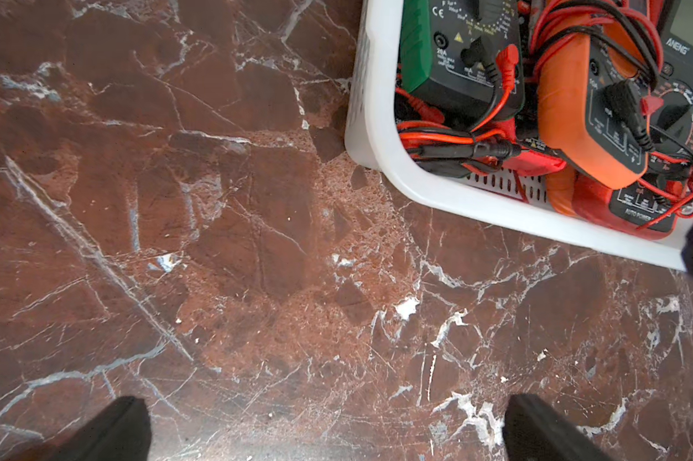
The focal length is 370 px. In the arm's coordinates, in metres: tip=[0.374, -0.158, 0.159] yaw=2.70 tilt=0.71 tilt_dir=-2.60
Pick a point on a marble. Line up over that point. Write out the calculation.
Marble: at (93, 216)
Where the gripper would land: (222, 316)
Offset right in the picture ≈ -0.070 m
Offset up in the picture ≈ 0.055 m
Picture right, in the arm's axes = (cos(yaw), sin(yaw)) = (cos(2.70), sin(2.70)) = (-0.904, 0.427)
Picture up, in the arm's axes = (-sin(yaw), cos(yaw)) = (-0.427, -0.904)
Move = offset right × picture right + offset up × picture up = -0.070 × (-0.904, 0.427) + 0.055 × (-0.427, -0.904) = (0.040, -0.080) m
New position = tip + move = (0.374, -0.158) + (0.040, -0.080) = (0.414, -0.238) m
Distance to move = √(0.040² + (-0.080)²) = 0.089 m
Lined up to begin with (within 0.02 m)? 0.089 ≥ 0.02, so no
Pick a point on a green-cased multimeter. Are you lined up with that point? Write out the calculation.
Green-cased multimeter: at (458, 9)
Where the gripper would land: (222, 316)
Offset right in the picture ≈ 0.113 m
Offset up in the picture ≈ 0.167 m
Picture right, in the arm's axes = (cos(yaw), sin(yaw)) = (cos(2.70), sin(2.70)) = (-0.904, 0.427)
Picture up, in the arm's axes = (-sin(yaw), cos(yaw)) = (-0.427, -0.904)
Move = offset right × picture right + offset up × picture up = 0.113 × (-0.904, 0.427) + 0.167 × (-0.427, -0.904) = (-0.173, -0.103) m
New position = tip + move = (0.374, -0.158) + (-0.173, -0.103) = (0.201, -0.261) m
Distance to move = √((-0.173)² + (-0.103)²) = 0.201 m
Lined up (within 0.02 m)? 0.201 ≥ 0.02, so no
